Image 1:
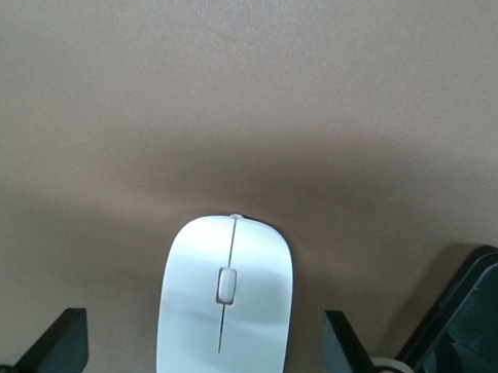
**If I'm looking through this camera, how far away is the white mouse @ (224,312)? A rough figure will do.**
0.18 m

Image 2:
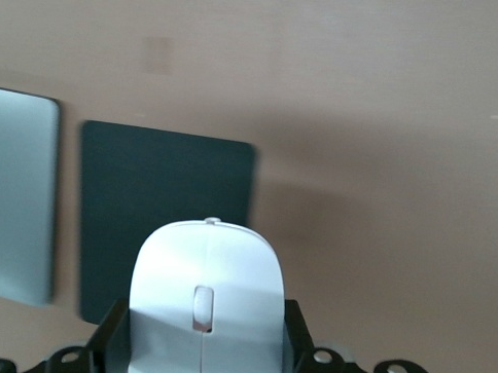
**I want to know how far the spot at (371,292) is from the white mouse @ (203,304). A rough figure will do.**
0.24 m

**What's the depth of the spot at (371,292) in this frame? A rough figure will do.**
0.35 m

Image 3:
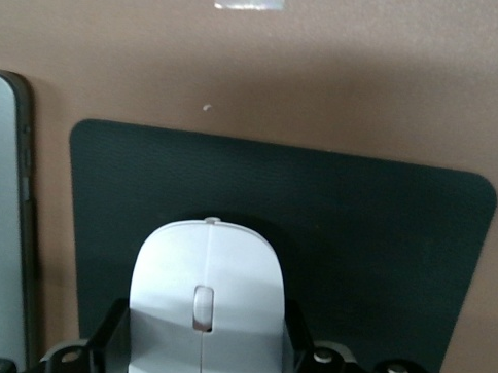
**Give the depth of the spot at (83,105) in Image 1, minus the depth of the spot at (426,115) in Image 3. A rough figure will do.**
0.04 m

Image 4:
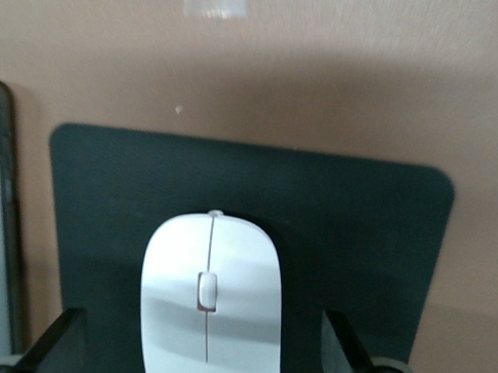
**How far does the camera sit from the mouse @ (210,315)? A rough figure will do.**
0.16 m

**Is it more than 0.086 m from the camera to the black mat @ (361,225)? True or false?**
true

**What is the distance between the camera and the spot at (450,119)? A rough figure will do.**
0.14 m

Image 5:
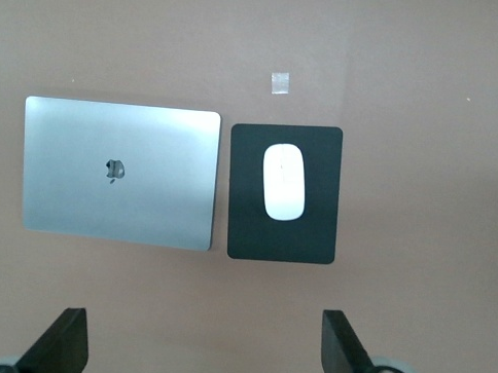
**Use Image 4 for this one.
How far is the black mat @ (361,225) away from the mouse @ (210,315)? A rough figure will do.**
0.07 m

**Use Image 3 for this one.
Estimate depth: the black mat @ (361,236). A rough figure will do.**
0.15 m

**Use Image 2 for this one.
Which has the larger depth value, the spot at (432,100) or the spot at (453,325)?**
the spot at (453,325)

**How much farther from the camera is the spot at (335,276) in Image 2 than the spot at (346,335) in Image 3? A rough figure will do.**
0.18 m

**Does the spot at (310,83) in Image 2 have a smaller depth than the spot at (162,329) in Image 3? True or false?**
false

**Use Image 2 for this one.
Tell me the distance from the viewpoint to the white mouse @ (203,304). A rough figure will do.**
0.15 m

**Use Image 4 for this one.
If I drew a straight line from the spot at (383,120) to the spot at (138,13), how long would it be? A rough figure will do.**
0.10 m

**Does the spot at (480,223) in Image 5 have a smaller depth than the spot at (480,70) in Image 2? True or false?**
false

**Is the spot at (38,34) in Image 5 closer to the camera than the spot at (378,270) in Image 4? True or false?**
false

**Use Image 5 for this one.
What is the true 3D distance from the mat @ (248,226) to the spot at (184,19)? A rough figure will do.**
0.32 m

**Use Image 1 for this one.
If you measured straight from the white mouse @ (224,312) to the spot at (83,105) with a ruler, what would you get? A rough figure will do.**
0.11 m

